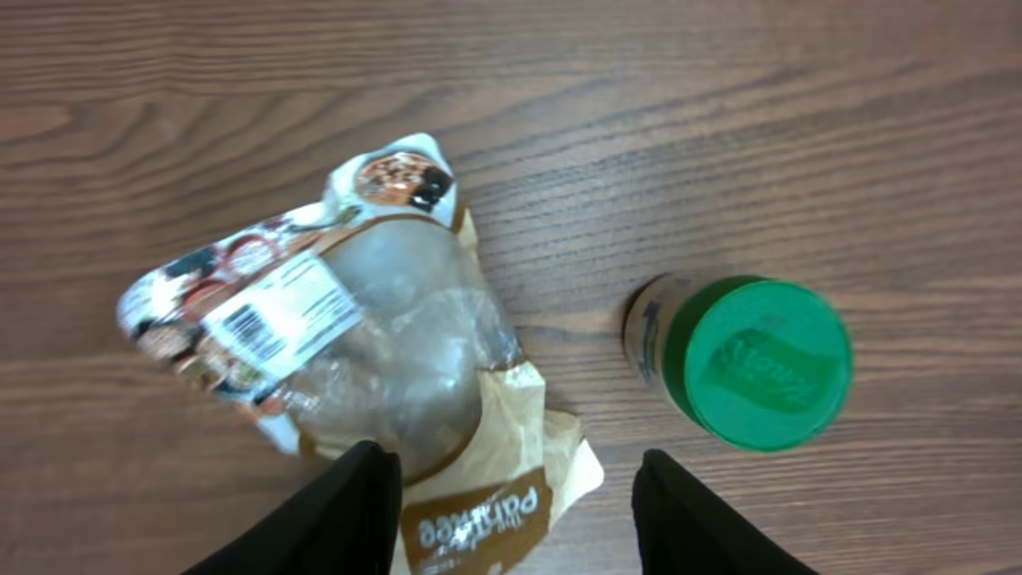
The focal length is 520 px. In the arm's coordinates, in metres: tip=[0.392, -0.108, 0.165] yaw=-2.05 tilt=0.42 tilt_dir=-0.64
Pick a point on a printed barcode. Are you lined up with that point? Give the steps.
Printed barcode: at (246, 325)
Going straight down, the gripper lands at: (489, 350)
Gap right in the image ≈ -0.099 m
Gap up in the image ≈ 0.013 m
Image right, in the arm's axes = (cos(yaw), sin(yaw)) = (cos(-2.05), sin(-2.05)) = (-0.461, -0.887)
Image up, in the arm's axes = (-sin(yaw), cos(yaw)) = (0.887, -0.461)
Move = gap right · image right + gap up · image up = -0.099 · (-0.461, -0.887) + 0.013 · (0.887, -0.461) = (0.057, 0.082) m
Target = tip + move = (0.392, -0.108) + (0.057, 0.082) = (0.449, -0.026) m
Distance to move = √(0.057² + 0.082²) = 0.100 m
Lined up (within 0.02 m)? 0.100 ≥ 0.02, so no
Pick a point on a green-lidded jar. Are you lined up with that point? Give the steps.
Green-lidded jar: at (736, 342)
Going straight down, the gripper lands at: (489, 350)
Gap right in the image ≈ 0.090 m
Gap up in the image ≈ 0.009 m
Image right, in the arm's axes = (cos(yaw), sin(yaw)) = (cos(-2.05), sin(-2.05)) = (-0.461, -0.887)
Image up, in the arm's axes = (-sin(yaw), cos(yaw)) = (0.887, -0.461)
Move = gap right · image right + gap up · image up = 0.090 · (-0.461, -0.887) + 0.009 · (0.887, -0.461) = (-0.034, -0.084) m
Target = tip + move = (0.392, -0.108) + (-0.034, -0.084) = (0.358, -0.192) m
Distance to move = √((-0.034)² + (-0.084)²) = 0.091 m
Lined up (within 0.02 m)? 0.091 ≥ 0.02, so no
